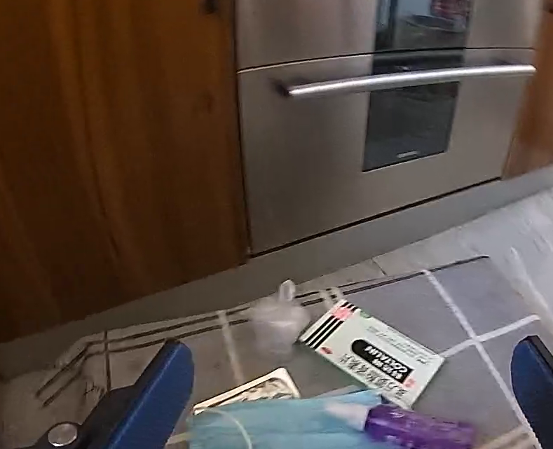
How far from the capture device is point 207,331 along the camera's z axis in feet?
1.450

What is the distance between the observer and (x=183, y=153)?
1.792 feet

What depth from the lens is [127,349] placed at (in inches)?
16.71

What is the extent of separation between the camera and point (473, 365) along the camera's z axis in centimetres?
38.3

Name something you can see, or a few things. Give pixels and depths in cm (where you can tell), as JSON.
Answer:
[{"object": "clear plastic cup", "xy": [274, 325]}, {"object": "blue face mask", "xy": [298, 447], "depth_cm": 29.5}, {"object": "steel double oven", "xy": [390, 66], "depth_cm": 58.9}, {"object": "grey rug", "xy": [495, 318], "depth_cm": 42.6}, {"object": "purple tube", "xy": [421, 430], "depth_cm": 29.5}]

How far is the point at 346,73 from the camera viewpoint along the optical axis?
572 millimetres

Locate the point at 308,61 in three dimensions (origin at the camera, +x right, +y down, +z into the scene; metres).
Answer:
(0.036, -0.213, 0.538)

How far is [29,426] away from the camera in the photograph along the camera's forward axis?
22.27 inches

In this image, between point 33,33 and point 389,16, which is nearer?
point 33,33

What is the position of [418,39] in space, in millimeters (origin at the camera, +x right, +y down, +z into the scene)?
(203, -279, 578)

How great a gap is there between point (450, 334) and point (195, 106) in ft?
1.302

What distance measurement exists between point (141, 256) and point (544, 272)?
77.7 centimetres

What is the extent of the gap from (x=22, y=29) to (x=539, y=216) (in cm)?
109.5

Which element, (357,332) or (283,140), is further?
(283,140)

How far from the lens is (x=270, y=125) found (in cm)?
57.5

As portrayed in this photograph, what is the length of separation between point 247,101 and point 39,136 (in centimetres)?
26.6

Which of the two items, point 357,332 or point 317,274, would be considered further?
point 317,274

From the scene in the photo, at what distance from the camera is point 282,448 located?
29.0cm
